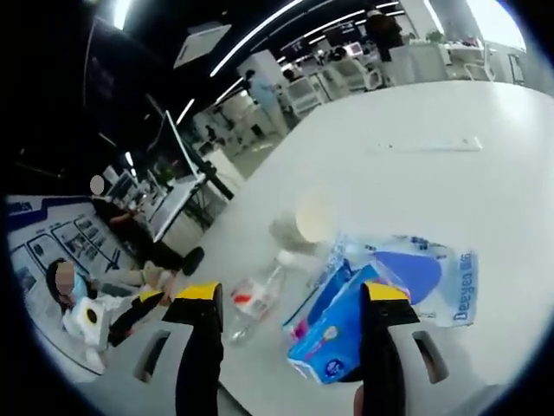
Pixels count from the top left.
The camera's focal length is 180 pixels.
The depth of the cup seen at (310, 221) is 29.4 centimetres.
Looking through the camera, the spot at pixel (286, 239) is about 35.9 centimetres away.
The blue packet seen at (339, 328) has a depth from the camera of 15.3 centimetres.
